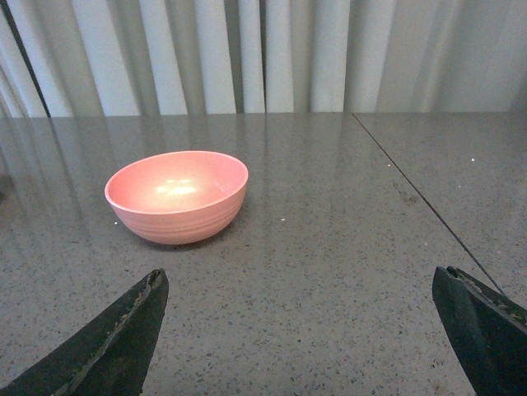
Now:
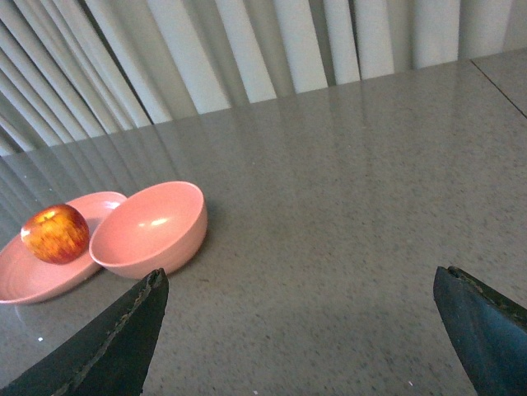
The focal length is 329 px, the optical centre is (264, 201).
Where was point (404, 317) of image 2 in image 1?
[272, 276]
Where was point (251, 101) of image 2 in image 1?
[162, 113]
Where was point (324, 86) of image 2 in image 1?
[233, 112]
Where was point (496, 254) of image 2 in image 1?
[352, 235]
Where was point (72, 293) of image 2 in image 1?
out of view
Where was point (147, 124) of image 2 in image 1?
[43, 115]
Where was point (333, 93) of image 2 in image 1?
[240, 120]
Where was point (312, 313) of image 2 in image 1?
[186, 272]
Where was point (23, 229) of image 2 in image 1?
out of view
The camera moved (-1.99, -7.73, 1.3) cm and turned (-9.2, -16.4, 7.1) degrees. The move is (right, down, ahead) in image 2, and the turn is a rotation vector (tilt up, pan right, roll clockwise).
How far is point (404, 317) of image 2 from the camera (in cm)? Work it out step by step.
Same point in image 1: (272, 276)
Lens distortion: small
Without the rotation = (272, 276) rotated by (9.2, 16.4, -7.1) degrees = (375, 217)
Parallax in y = 217 - 317 = -100 px
Pixels from centre = 217 - 201 = 16 px
Depth = (focal length * move down - pixels from centre * move ahead) / parallax = (329 * (-7.73) - 16 * 1.3) / (-100) = (-2543.17 - 20.8) / (-100) = -2563.97 / (-100) = 25.6 cm
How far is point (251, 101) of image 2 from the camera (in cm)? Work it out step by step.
Same point in image 1: (162, 113)
Lens distortion: small
Without the rotation = (162, 113) rotated by (9.2, 16.4, -7.1) degrees = (243, 67)
Parallax in y = 67 - 101 = -34 px
Pixels from centre = 67 - 201 = -134 px
Depth = (focal length * move down - pixels from centre * move ahead) / parallax = (329 * (-7.73) - (-134) * 1.3) / (-34) = (-2543.17 - (-174.2)) / (-34) = -2368.97 / (-34) = 69.7 cm
